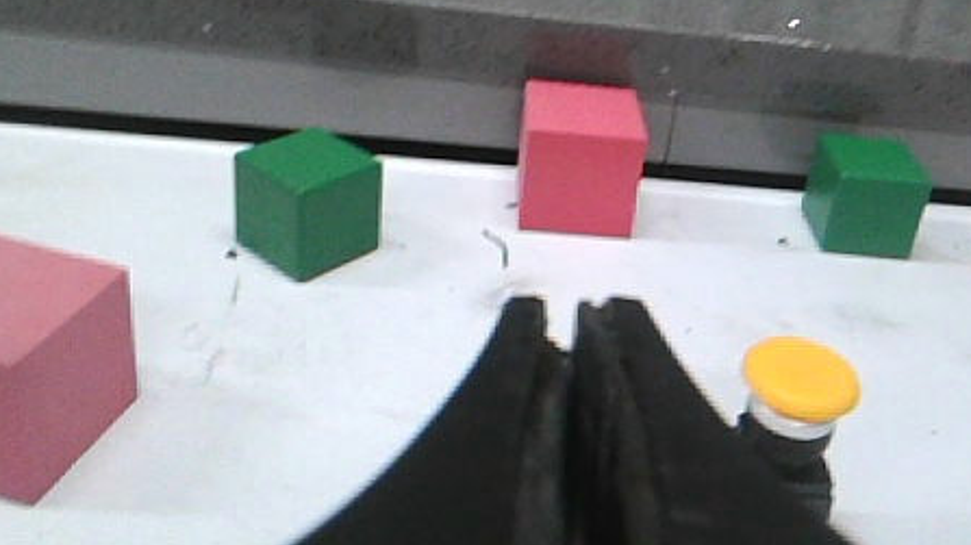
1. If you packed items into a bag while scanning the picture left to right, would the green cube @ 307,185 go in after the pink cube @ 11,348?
yes
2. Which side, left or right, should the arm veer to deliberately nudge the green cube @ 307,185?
left
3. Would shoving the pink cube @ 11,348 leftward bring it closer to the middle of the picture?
no
